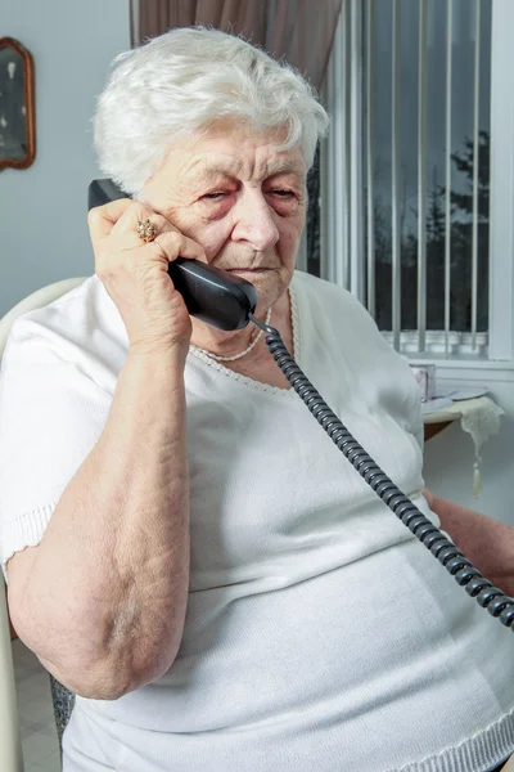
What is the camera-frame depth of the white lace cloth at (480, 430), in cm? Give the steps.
Edge pixels: (424, 411), (479, 493)
Physical size across the line of sight ~ 31.1 cm
Size in the image = sqrt((479 - 424)**2 + (493 - 411)**2) = 99 px
Focal length ~ 840 px
Distance = focal length * physical size / size in the image = 840 * 31.1 / 99 = 263.9 cm
